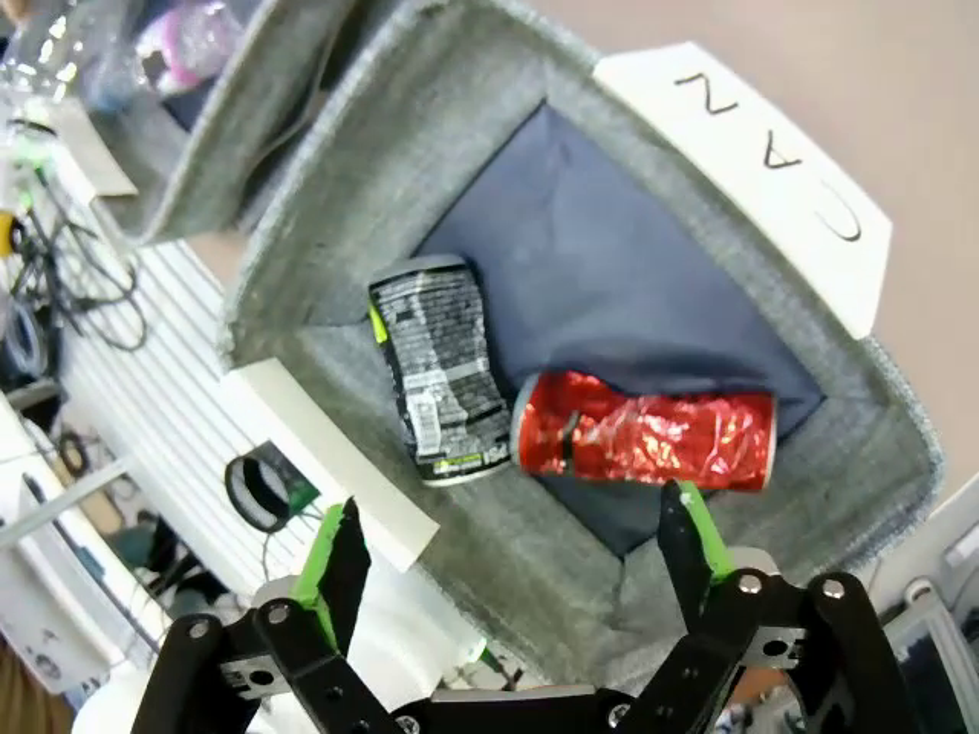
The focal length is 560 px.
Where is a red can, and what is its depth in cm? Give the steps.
Position in the image: (583, 428)
Opposite edges: (638, 480), (648, 396)
Size in the image = sqrt((648 - 638)^2 + (480 - 396)^2) = 85 px
Real size: about 4.2 cm
Distance = focal length * real size / size in the image = 560 * 4.2 / 85 = 27.7 cm
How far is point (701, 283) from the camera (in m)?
0.263
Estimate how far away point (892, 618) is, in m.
1.105
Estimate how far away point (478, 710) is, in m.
0.077
